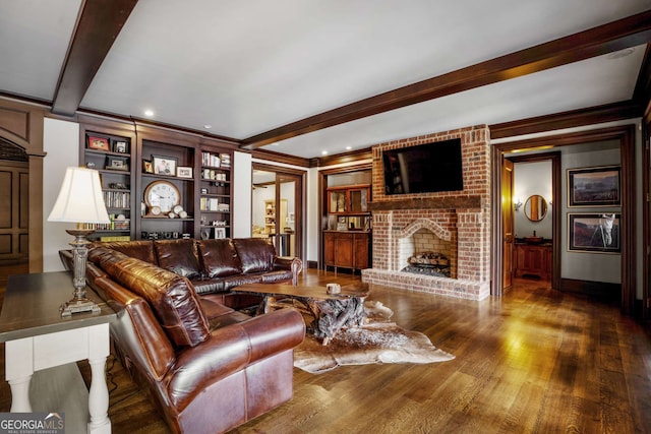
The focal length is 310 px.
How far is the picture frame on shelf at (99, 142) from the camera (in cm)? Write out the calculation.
Opposite edges: (87, 141), (109, 145)
Physical size ≈ 33.9 cm
Apparent size = √((109 − 87)² + (145 − 141)²) = 22 px
Depth = focal length × physical size / apparent size = 310 × 33.9 / 22 = 477.7 cm
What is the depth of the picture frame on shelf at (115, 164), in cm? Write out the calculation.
Opposite edges: (104, 162), (129, 164)
Physical size ≈ 38.3 cm
Apparent size = √((129 − 104)² + (164 − 162)²) = 25 px
Depth = focal length × physical size / apparent size = 310 × 38.3 / 25 = 474.9 cm
